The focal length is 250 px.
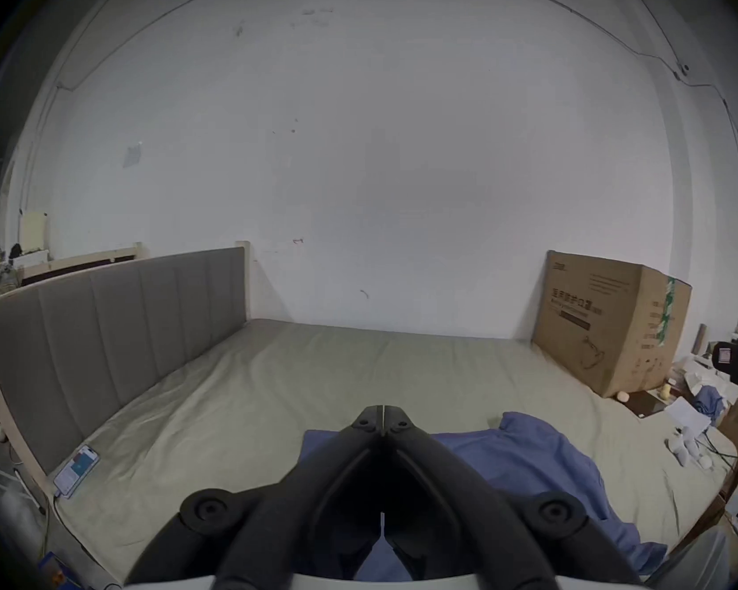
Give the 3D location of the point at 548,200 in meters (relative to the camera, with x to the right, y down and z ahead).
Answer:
(0.922, -0.499, 1.028)

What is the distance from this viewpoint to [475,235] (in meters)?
1.102

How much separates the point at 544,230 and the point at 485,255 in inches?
14.83

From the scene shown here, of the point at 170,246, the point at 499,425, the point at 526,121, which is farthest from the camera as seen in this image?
the point at 170,246

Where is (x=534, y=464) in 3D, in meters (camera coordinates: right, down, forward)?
(0.342, 0.359, 0.374)

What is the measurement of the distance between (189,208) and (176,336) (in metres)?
0.865

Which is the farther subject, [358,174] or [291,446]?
[358,174]

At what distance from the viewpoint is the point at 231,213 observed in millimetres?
1138

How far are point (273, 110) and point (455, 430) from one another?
5.033 ft

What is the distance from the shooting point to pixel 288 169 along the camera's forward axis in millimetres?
1082

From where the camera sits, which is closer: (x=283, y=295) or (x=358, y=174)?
(x=358, y=174)

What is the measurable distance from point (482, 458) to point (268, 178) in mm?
1354

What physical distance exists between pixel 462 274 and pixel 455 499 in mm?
1187

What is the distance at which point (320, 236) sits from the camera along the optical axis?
3.758ft

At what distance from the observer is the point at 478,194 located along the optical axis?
1.057 metres

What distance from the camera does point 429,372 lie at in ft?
2.667

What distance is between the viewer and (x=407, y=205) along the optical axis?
109.3cm

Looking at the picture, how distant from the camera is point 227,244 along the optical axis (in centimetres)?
117.2

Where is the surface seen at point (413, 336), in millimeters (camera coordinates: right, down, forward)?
(203, 191, 1143)

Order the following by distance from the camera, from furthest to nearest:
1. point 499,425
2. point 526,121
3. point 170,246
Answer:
point 170,246, point 526,121, point 499,425

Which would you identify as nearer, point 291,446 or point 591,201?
point 291,446

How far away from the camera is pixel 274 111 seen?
3.327ft

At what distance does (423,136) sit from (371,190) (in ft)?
1.198
